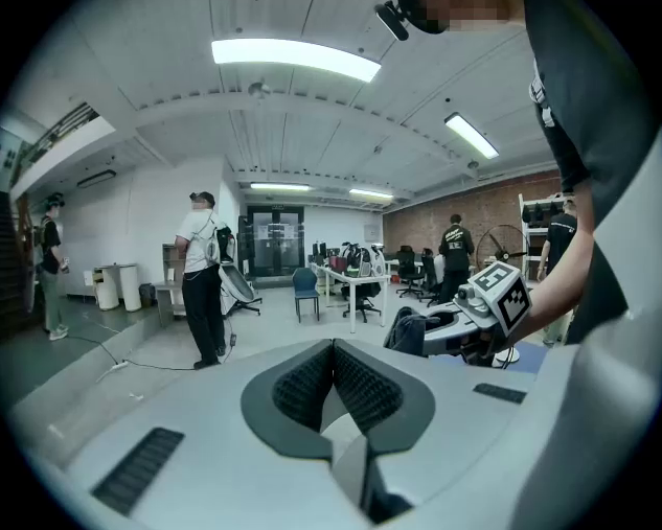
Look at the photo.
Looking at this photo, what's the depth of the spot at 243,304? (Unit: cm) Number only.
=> 288.5
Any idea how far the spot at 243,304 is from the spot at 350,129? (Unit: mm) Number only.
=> 3637
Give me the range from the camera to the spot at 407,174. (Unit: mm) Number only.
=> 3274
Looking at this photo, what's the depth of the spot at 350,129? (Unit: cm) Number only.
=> 192.5
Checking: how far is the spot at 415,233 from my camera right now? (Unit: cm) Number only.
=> 454.9
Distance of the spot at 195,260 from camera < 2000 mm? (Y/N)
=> Y.
